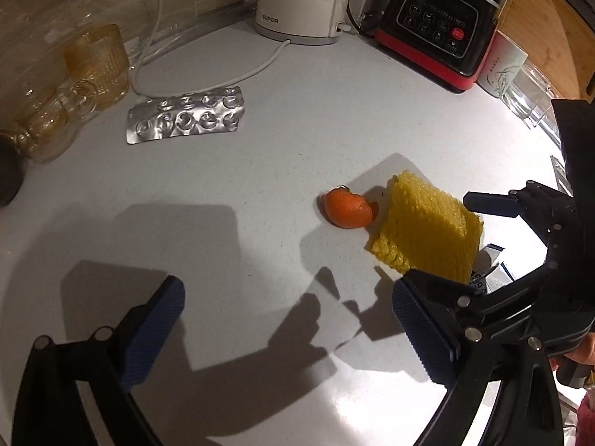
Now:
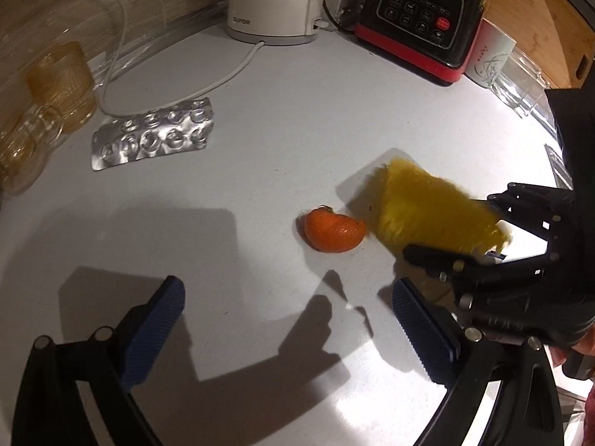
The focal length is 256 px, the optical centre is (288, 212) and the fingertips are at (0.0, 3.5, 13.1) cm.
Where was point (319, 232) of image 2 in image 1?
[338, 208]
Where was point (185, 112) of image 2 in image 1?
[218, 97]
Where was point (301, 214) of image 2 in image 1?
[321, 193]
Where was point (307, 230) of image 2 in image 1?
[326, 206]
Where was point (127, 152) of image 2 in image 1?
[161, 129]
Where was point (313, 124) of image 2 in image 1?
[334, 118]
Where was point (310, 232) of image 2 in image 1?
[330, 208]
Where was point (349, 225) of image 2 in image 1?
[364, 204]
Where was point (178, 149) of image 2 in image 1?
[211, 130]
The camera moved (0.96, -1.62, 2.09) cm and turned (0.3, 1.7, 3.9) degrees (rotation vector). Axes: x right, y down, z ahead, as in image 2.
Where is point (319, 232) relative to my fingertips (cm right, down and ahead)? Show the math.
Same point in image 1: (338, 208)
Lens distortion: small
Without the rotation = (338, 208) rotated by (-0.3, -1.7, -3.9) degrees = (330, 206)
Parallax in y = 206 - 232 = -26 px
Pixels from centre = 206 - 212 = -6 px
Depth = (focal length * move down - pixels from centre * move ahead) / parallax = (256 * (-1.62) - (-6) * 2.09) / (-26) = (-414.72 - (-12.54)) / (-26) = -402.18 / (-26) = 15.5 cm
Right of the camera = (x - centre x) * depth / focal length = (319 - 288) * 15.5 / 256 = 1.9 cm
Down from the camera = (y - centre y) * depth / focal length = (232 - 212) * 15.5 / 256 = 1.2 cm
Offset = (right, down, depth) - fingertips = (1.9, 1.2, 15.5) - (0.0, 3.5, 13.1) = (1.9, -2.3, 2.4) cm
Between the fingers? no
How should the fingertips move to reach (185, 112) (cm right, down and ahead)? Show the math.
Same point in image 1: (218, 97)
Lens distortion: too large to triangulate
Estimated depth ~ 20.1 cm
Right of the camera ~ -9.1 cm
Down from the camera ~ -8.9 cm
Offset = (right, down, depth) - fingertips = (-9.1, -8.9, 20.1) - (0.0, 3.5, 13.1) = (-9.1, -12.4, 7.0) cm
Between the fingers? no
